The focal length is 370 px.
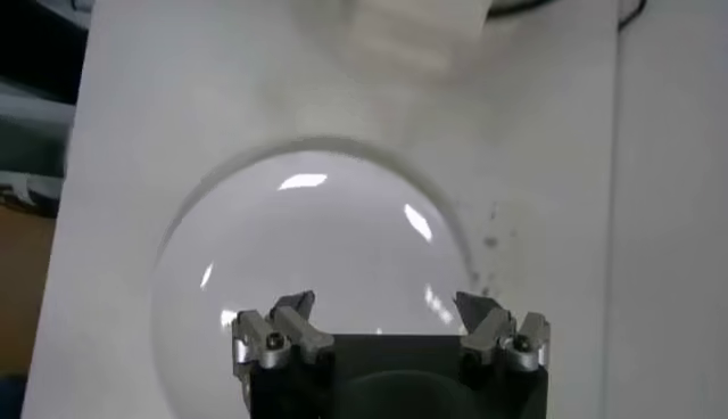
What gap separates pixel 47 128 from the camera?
822mm

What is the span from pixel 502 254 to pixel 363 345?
0.985 feet

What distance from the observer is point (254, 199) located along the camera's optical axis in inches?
14.84

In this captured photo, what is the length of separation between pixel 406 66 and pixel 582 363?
15.56 inches

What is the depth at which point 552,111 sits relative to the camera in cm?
44.0

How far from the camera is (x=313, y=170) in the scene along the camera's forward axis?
37.9cm

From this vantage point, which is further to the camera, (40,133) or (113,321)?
(40,133)

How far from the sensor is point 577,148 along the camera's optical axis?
441 millimetres

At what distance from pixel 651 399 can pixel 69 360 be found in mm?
573

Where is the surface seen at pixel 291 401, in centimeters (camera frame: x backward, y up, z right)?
(-13.1, -6.7, -2.7)

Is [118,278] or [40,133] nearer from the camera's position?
[118,278]

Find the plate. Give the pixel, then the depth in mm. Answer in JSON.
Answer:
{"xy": [307, 227], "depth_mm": 390}

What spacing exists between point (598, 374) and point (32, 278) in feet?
4.246

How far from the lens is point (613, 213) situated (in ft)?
1.455

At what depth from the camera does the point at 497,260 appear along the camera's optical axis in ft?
1.376

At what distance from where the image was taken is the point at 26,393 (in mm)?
349

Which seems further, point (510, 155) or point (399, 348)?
point (510, 155)

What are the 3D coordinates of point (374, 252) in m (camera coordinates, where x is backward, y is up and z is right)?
(-0.399, -0.044, 0.007)
